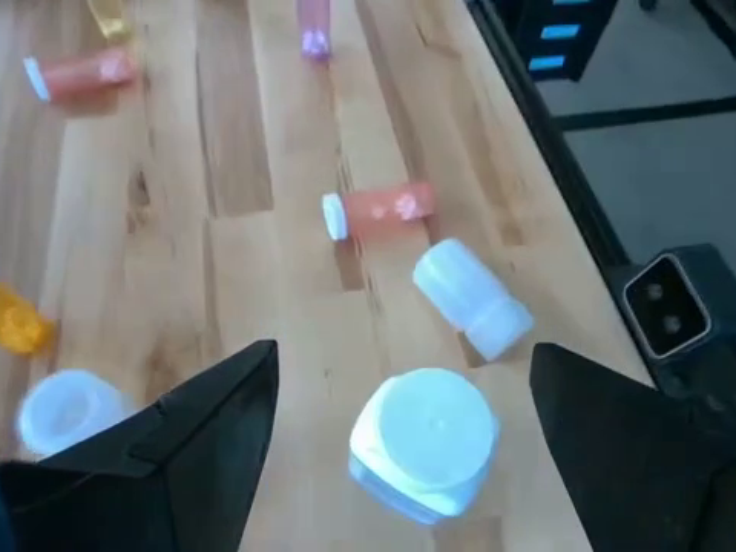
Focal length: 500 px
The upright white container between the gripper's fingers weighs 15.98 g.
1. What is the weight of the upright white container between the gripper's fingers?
It weighs 15.98 g.
2. the pinkish bottle near (382, 213) vs the spot at pixel (391, 120), which is further away
Reply in plain English.
Probably the spot at pixel (391, 120).
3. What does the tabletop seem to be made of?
Light-coloured wood
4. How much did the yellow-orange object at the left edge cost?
Can't tell from the photo.
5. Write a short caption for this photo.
A robot gripper hovers over a wooden table scattered with small bottles and containers.
6. Guess how far the white cap near (69, 413) is from the lens. Answer in centimeters. Reply in plain English.
The camera is 18.1 cm from the white cap near (69, 413).
7. The upright white bottle near (423, 437) — depth (centimeters)? Reply in plain English.
15.8 cm.
